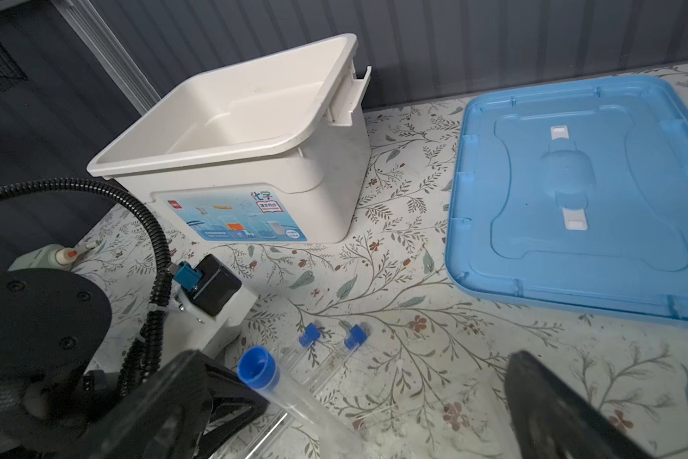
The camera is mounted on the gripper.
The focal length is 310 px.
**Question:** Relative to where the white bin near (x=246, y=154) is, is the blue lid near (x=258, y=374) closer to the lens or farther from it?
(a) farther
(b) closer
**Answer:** b

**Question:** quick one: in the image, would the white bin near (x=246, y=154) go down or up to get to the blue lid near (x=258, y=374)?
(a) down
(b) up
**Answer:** a

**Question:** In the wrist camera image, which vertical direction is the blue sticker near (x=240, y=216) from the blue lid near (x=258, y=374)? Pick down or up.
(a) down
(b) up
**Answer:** b

